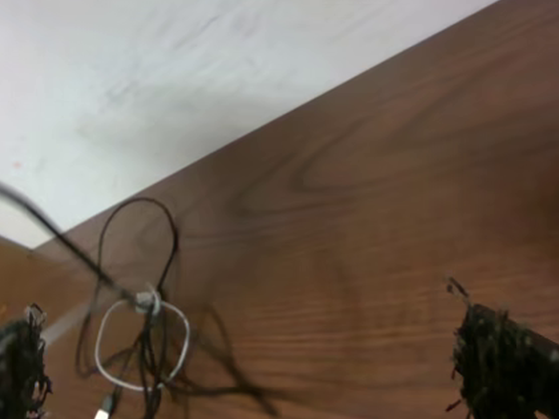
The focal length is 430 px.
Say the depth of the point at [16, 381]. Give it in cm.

8.2 centimetres.

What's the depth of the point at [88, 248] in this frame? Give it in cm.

72.4 centimetres or so.

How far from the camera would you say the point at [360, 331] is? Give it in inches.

It's roughly 12.2 inches from the lens.

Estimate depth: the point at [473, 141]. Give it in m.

Its depth is about 0.322 metres.

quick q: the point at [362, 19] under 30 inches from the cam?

yes

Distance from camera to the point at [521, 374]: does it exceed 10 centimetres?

no

